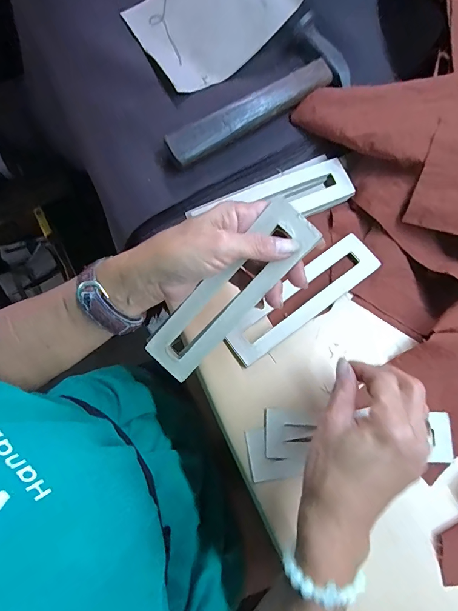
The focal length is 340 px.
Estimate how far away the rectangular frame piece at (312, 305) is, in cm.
31.5
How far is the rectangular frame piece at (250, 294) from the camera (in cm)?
25.4
